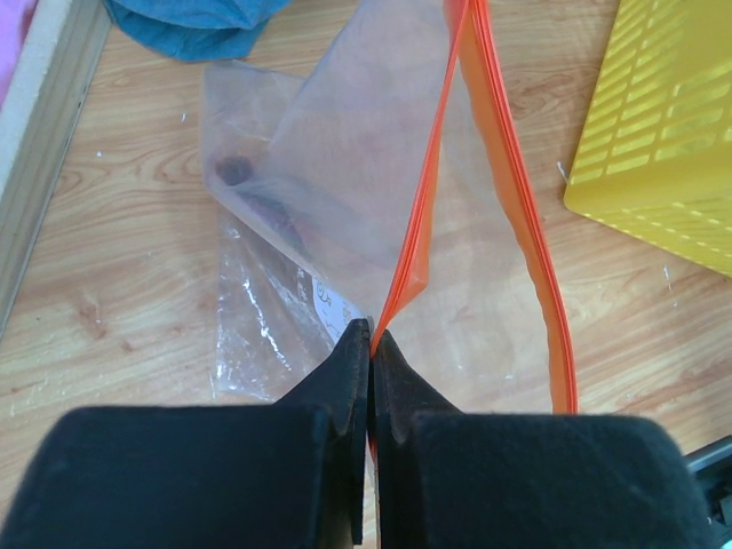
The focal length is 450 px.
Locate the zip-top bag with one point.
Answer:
(343, 172)

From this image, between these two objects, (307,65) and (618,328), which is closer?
(307,65)

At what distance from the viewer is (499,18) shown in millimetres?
383

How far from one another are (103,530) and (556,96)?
44.7 cm

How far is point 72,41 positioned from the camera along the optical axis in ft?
0.912

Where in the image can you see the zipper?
[503,195]

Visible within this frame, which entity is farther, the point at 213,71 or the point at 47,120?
the point at 213,71

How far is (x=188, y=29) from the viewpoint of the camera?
1.028 feet

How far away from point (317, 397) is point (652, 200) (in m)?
0.295

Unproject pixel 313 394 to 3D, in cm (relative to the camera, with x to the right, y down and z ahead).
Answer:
(-1.2, 2.2, 8.7)

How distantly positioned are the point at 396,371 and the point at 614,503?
72 mm

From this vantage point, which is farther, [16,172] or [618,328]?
[618,328]

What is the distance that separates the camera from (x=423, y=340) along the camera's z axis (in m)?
0.369

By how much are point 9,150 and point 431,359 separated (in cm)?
31.8

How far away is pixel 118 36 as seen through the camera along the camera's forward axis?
12.42 inches

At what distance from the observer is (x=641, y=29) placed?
0.346m

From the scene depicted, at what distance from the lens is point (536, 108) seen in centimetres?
39.1

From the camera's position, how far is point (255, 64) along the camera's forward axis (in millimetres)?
337

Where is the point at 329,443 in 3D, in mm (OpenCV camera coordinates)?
(-4, 15, 41)
